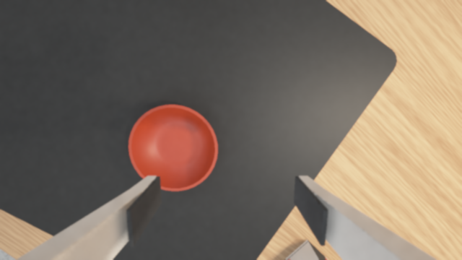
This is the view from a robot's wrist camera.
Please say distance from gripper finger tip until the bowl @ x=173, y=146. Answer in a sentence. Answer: Measured from the fingertips, the bowl @ x=173, y=146 is 15.3 centimetres away.
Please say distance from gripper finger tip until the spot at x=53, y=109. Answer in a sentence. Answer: Measured from the fingertips, the spot at x=53, y=109 is 25.5 centimetres away.
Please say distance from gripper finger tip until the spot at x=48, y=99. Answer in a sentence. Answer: Measured from the fingertips, the spot at x=48, y=99 is 26.1 centimetres away.
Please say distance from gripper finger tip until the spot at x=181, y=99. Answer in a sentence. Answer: Measured from the fingertips, the spot at x=181, y=99 is 16.0 centimetres away.
